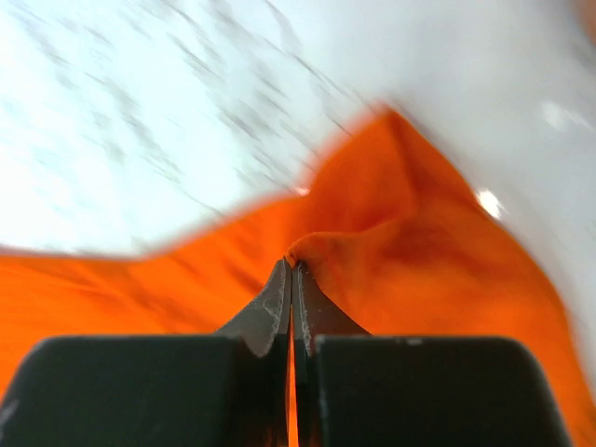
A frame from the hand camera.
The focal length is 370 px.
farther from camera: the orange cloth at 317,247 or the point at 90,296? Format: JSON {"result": "point at 90,296"}
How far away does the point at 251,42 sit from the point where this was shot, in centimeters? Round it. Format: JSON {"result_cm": 16}
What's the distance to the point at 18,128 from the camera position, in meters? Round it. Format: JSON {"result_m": 0.22}
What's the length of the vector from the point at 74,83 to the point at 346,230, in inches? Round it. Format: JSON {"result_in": 7}
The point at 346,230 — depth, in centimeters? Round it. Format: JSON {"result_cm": 16}
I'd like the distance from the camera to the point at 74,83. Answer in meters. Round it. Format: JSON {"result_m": 0.20}
